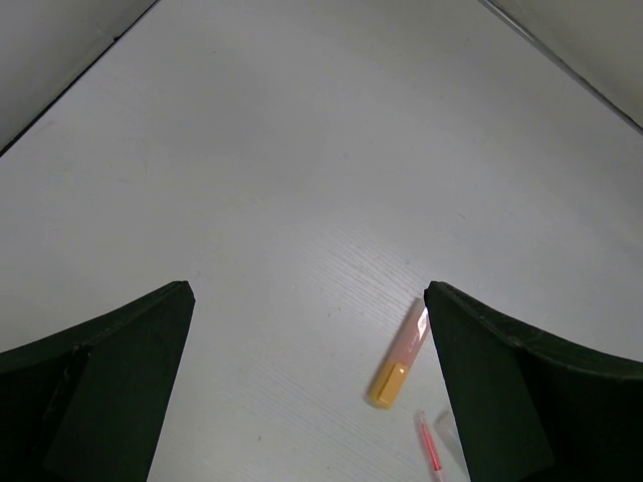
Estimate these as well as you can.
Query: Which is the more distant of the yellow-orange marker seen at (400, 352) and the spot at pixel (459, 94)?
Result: the spot at pixel (459, 94)
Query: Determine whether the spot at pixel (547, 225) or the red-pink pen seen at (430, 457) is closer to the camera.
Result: the red-pink pen seen at (430, 457)
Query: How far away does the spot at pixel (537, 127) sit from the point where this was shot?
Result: 19.5 inches
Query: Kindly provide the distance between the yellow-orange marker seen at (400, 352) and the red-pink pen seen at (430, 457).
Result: 4.2 inches
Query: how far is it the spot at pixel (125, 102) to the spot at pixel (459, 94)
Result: 14.7 inches
